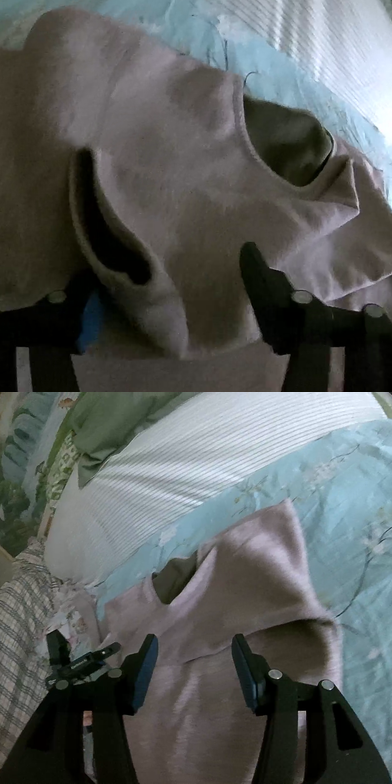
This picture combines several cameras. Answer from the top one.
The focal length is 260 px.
(1) Estimate depth: the spot at pixel 5,277. Answer in a sentence.
Solution: The estimated depth of the spot at pixel 5,277 from the camera is 3.3 inches.
(2) I'm trying to figure out how much farther back the spot at pixel 308,2 is than the light blue floral bedspread at 119,0. Any idea? Answer in a sentence.
Solution: The distance from the camera to the spot at pixel 308,2 exceeds that to the light blue floral bedspread at 119,0 by 6.4 inches.
(3) What's the z-distance of the spot at pixel 56,252 from the camera? Answer in a sentence.
Solution: In camera coordinates, the spot at pixel 56,252 has a depth of 3.7 inches.
(4) Along the viewing direction, how far away is the spot at pixel 150,30? Answer in a sentence.
Solution: From the viewpoint of this photo, the spot at pixel 150,30 is 8.2 inches away.
